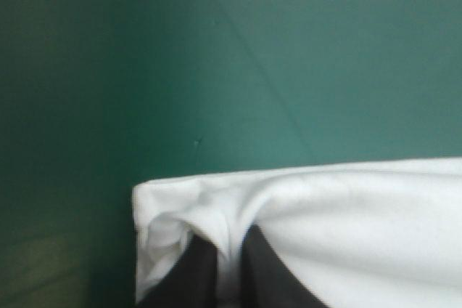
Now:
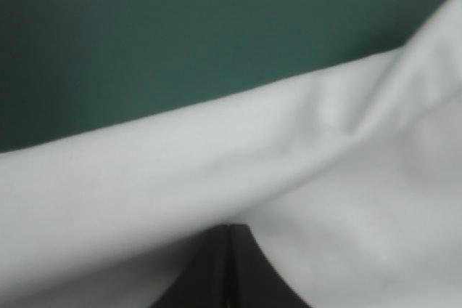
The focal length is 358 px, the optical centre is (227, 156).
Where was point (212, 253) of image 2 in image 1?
on the gripper
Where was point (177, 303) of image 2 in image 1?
on the gripper
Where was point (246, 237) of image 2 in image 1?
on the gripper
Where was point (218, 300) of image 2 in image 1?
on the gripper
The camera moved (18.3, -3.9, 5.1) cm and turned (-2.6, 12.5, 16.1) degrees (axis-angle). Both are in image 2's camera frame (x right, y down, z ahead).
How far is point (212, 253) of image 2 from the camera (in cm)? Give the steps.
Same point in image 1: it moves with the camera, so can't triangulate
Depth ≈ 9.5 cm
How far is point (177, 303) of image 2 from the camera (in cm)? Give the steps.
Same point in image 1: it moves with the camera, so can't triangulate
Depth ≈ 7.3 cm
